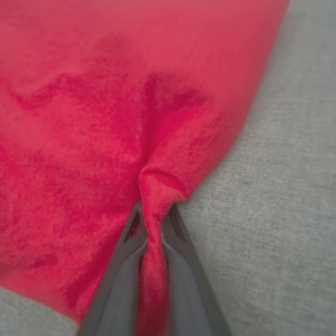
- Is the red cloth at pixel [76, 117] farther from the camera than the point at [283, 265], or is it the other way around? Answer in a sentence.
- Of the red cloth at pixel [76, 117] and the point at [283, 265], the one sitting further away is the red cloth at pixel [76, 117].
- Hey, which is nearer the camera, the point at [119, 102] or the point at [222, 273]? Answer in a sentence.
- Comparing the point at [119, 102] with the point at [222, 273], the nearer to the camera is the point at [222, 273].
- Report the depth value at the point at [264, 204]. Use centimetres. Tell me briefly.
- The camera depth at the point at [264, 204] is 9.0 cm.
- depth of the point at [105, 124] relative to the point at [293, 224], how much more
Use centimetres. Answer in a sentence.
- The distance from the camera to the point at [105, 124] exceeds that to the point at [293, 224] by 2.2 cm.
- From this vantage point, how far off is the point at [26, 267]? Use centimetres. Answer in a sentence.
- From the viewpoint of this photo, the point at [26, 267] is 9.0 cm away.
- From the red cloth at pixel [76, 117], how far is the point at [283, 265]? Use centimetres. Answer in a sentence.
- A string stretched from the red cloth at pixel [76, 117] to the point at [283, 265] would measure 10.7 cm.
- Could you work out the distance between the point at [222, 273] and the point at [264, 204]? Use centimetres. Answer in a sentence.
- As the crow flies, the point at [222, 273] to the point at [264, 204] is 3.1 cm.
